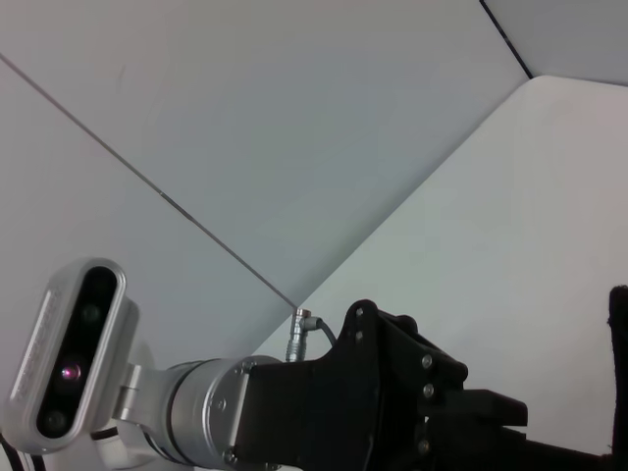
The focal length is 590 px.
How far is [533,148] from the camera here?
0.611 meters

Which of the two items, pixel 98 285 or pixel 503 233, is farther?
pixel 503 233

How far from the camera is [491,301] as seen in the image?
1.679ft

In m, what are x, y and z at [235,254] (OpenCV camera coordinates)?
(-0.099, 0.021, 0.687)

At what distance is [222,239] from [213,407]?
422 mm

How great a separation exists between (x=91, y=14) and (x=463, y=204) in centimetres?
40.6

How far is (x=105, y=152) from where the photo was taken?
599mm

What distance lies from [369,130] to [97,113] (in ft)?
0.954

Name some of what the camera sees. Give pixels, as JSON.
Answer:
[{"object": "bag", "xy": [618, 323]}]

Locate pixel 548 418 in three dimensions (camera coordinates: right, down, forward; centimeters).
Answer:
(15.4, 12.3, 40.7)

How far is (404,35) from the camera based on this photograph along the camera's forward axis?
652 mm

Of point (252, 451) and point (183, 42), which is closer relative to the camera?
point (252, 451)

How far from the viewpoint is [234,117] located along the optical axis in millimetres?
627

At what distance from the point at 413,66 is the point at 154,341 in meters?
0.433

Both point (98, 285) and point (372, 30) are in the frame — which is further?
point (372, 30)

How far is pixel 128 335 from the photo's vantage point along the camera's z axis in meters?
0.307

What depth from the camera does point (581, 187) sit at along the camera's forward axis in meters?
0.526

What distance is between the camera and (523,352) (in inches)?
17.94
